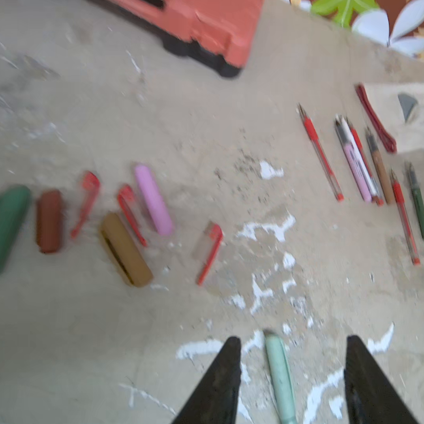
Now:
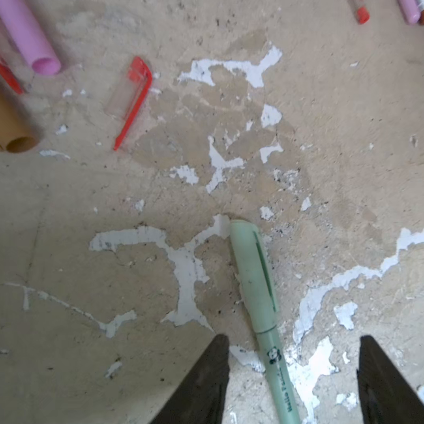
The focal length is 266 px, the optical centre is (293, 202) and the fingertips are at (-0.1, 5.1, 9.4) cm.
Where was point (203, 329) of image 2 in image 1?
[245, 420]
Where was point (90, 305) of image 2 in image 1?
[174, 402]
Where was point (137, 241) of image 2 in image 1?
[206, 351]
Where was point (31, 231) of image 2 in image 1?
[140, 344]
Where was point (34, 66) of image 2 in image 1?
[157, 227]
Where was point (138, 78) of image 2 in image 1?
[213, 235]
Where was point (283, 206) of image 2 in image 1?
[296, 324]
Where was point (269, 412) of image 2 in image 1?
out of view
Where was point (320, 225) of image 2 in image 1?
[319, 337]
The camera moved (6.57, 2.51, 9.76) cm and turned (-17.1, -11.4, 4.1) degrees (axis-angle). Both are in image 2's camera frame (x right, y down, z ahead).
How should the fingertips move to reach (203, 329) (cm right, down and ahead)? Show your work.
In image 1: (245, 420)
Lens distortion: small
Without the rotation = (245, 420) rotated by (17.1, 11.4, -4.1) degrees = (313, 310)
Disparity in x = 313 - 203 = 110 px
Pixels from centre = 313 - 293 = 20 px
Depth = (focal length × move right - pixels from centre × move ahead) / disparity = (266 × 6.57 - 20 × 9.76) / 110 = (1747.62 - 195.2) / 110 = 1552.42 / 110 = 14.1 cm
Right of the camera ≈ -4.8 cm
Down from the camera ≈ 6.4 cm
Offset = (right, down, depth) - fingertips = (-4.8, 6.4, 14.1) - (-0.1, 5.1, 9.4) = (-4.7, 1.3, 4.7) cm
If I closed now, would that point be between the fingertips? no
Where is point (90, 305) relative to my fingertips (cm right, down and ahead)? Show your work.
In image 1: (174, 402)
Lens distortion: small
Without the rotation = (174, 402) rotated by (17.1, 11.4, -4.1) degrees = (255, 295)
Disparity in x = 255 - 90 = 165 px
Pixels from centre = 255 - 293 = -38 px
Depth = (focal length × move right - pixels from centre × move ahead) / disparity = (266 × 6.57 - (-38) × 9.76) / 165 = (1747.62 - (-370.88)) / 165 = 2118.5 / 165 = 12.8 cm
Right of the camera ≈ -9.8 cm
Down from the camera ≈ 4.7 cm
Offset = (right, down, depth) - fingertips = (-9.8, 4.7, 12.8) - (-0.1, 5.1, 9.4) = (-9.7, -0.4, 3.4) cm
If I closed now, would that point be between the fingertips? no
